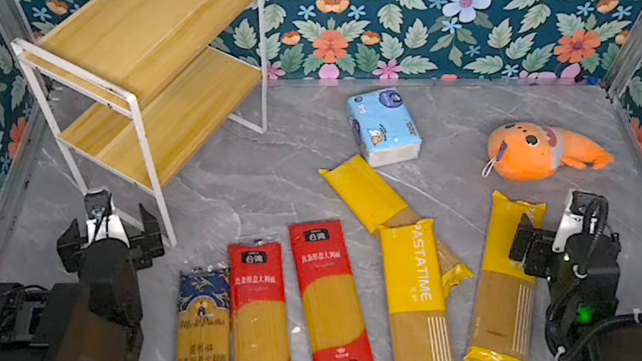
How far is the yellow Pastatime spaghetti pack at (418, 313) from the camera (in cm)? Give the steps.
True size ≈ 9.3 cm
Edge pixels: (388, 317), (449, 309)
Apparent size = √((449 - 388)² + (317 - 309)²) = 62 px
Focal length ≈ 600 px
Distance from the camera = focal length · true size / apparent size = 600 · 9.3 / 62 = 90.0 cm
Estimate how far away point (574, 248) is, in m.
0.734
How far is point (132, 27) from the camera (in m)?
0.849
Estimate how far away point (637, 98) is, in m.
1.207
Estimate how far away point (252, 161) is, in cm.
111.8
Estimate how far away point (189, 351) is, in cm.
86.9
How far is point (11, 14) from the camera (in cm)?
111.6
